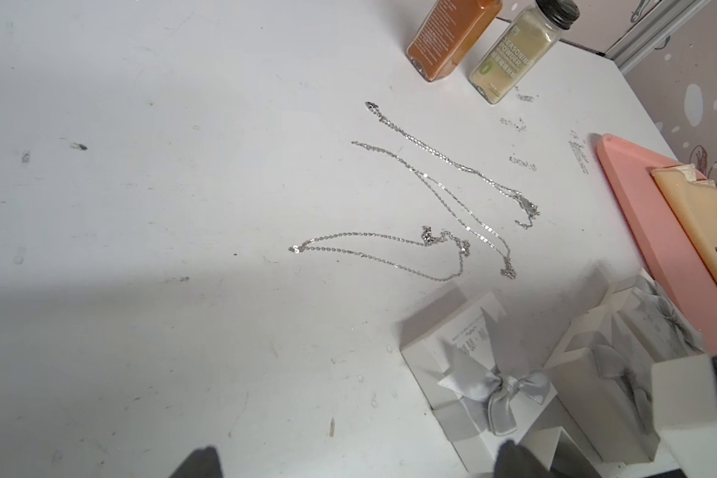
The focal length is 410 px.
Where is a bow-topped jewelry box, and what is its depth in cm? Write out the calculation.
Location: (486, 394)
Edges: (435, 415), (524, 358)
Apparent size = √((524 − 435)² + (415 − 358)²) = 106 px
Actual size ≈ 6.5 cm
Depth = focal length × actual size / apparent size = 410 × 6.5 / 106 = 25.1 cm
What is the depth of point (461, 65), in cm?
45.7
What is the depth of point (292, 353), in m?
0.220
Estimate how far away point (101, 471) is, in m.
0.162
